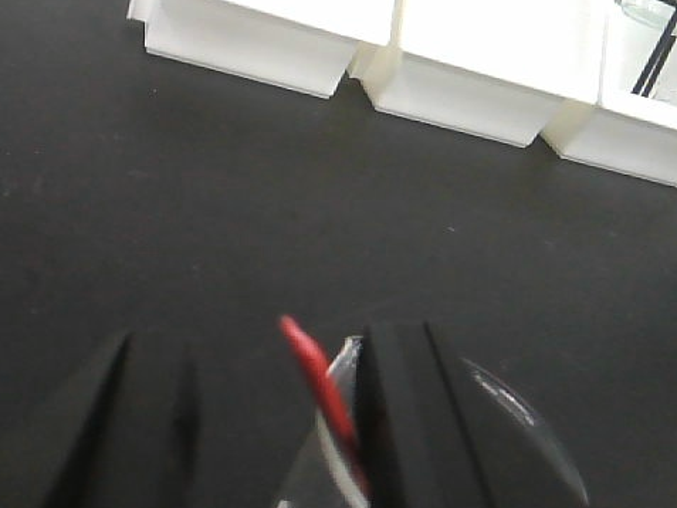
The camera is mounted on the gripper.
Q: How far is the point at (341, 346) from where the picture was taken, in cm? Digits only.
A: 28.6
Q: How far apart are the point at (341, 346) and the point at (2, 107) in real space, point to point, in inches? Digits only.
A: 7.8
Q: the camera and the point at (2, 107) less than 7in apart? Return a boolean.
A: false
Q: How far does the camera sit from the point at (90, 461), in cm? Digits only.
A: 8.1
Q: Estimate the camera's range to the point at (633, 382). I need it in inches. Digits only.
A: 13.8
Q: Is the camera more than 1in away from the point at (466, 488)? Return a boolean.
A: true
